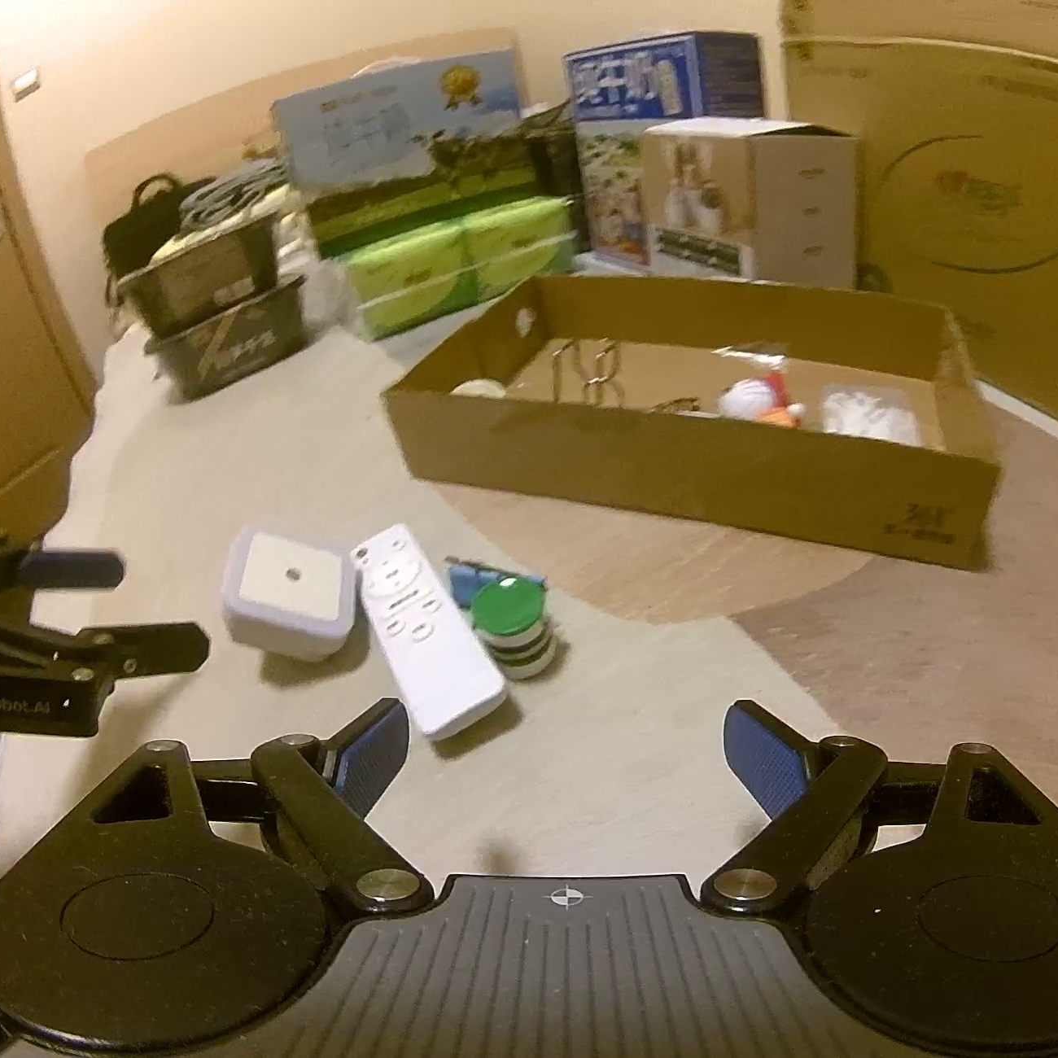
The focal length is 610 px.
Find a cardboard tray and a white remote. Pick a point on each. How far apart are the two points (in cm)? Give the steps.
Cardboard tray: pixel (863, 494), depth: about 26.3 cm
White remote: pixel (447, 677), depth: about 24.1 cm
Difference across the image: about 20.4 cm
Depth difference = 26.3 - 24.1 = 2.2 cm
Total distance = sqrt(difference across the image^2 + depth difference^2) = sqrt(20.4^2 + 2.2^2) = 20.5 cm
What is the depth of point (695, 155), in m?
0.384
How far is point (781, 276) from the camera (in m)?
0.418
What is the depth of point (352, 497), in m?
0.383
